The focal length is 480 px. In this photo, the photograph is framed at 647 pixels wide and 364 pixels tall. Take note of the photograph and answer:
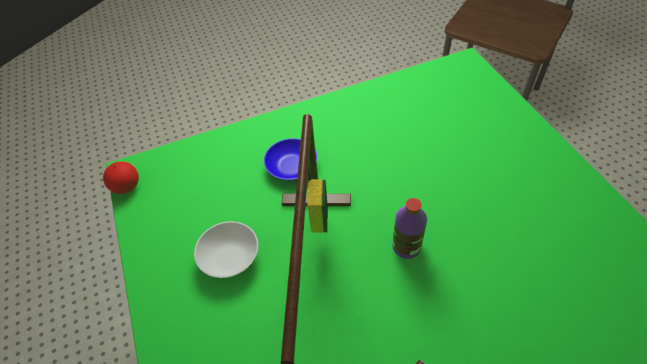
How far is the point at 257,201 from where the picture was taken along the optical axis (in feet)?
3.681

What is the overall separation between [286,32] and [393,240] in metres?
2.139

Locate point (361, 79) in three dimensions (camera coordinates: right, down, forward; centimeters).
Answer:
(20.3, -55.2, 256.1)

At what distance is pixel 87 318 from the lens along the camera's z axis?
1805 millimetres

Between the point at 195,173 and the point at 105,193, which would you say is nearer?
the point at 195,173

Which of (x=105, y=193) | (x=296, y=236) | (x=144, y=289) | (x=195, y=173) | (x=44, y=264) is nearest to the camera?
(x=296, y=236)

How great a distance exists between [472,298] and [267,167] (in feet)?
1.795

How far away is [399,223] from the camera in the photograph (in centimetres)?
93.2

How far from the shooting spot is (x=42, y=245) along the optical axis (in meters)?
2.017

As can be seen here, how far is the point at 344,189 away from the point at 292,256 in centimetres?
44.1

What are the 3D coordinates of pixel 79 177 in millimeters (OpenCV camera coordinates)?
(-1143, -22, 2238)

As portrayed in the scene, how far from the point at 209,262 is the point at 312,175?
0.946 feet

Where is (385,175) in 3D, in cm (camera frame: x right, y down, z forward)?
(14.9, -1.7, 115.0)

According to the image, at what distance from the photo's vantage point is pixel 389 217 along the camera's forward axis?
3.529ft

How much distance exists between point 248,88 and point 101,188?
35.23 inches

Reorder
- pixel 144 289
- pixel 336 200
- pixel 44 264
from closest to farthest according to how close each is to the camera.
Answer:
pixel 144 289
pixel 336 200
pixel 44 264

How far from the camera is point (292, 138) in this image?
1.240 m

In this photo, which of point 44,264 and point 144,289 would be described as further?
point 44,264

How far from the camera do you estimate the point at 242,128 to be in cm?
127.0

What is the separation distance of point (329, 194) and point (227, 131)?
35.4 centimetres

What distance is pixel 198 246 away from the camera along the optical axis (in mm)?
1013

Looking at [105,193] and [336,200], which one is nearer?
[336,200]

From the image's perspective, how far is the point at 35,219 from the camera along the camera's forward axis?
6.889 ft
